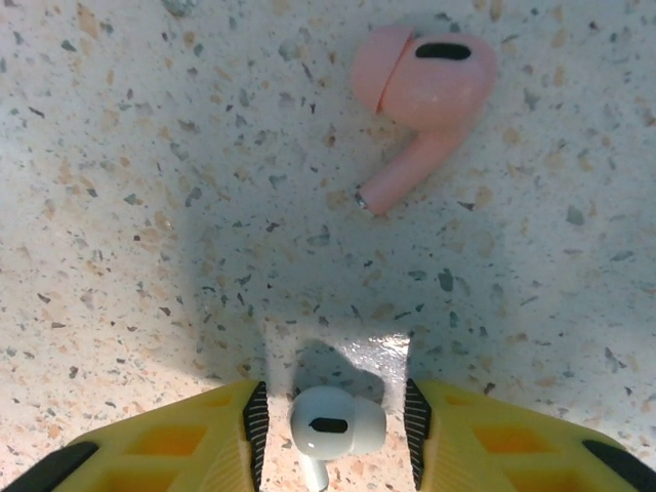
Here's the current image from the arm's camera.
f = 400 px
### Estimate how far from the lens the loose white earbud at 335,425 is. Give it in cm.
Around 8.3cm.

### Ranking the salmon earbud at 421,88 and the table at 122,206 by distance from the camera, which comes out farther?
The farther one is the table.

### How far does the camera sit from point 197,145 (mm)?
Its depth is about 78mm.

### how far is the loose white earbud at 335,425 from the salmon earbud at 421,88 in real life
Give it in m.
Best guess: 0.066m.

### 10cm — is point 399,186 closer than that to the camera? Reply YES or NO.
YES

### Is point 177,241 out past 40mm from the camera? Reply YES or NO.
YES

